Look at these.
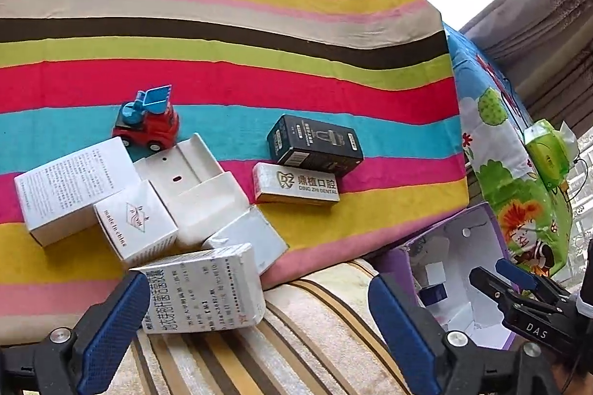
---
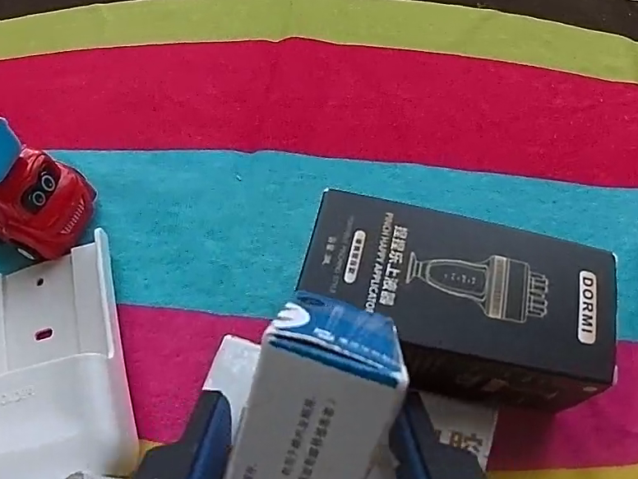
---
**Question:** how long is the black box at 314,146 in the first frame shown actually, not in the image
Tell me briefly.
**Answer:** Maybe 3.8 inches.

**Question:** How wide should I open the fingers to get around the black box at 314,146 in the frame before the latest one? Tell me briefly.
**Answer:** 1.9 inches

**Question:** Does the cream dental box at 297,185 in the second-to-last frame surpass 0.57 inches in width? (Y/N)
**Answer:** Y

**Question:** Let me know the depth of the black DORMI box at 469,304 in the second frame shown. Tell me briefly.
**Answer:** Its depth is about 4.6 inches.

